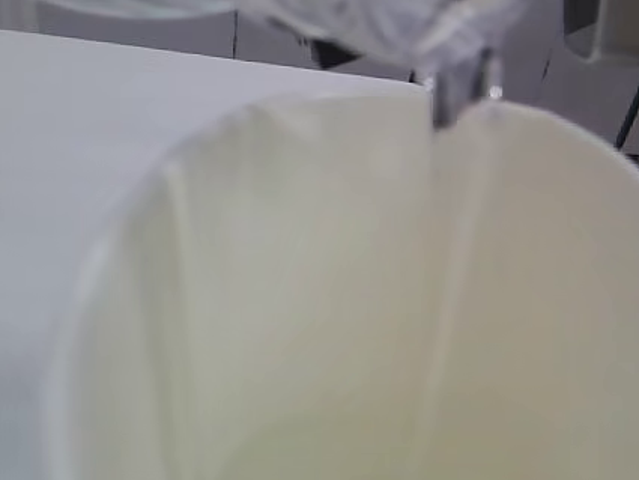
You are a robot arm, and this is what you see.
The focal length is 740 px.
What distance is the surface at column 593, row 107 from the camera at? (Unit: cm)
Around 181.2 centimetres.
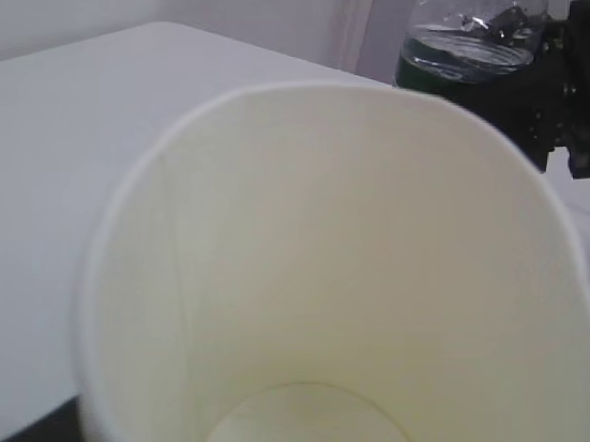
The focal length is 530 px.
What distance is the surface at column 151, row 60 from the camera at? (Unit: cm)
Around 50.8 centimetres.
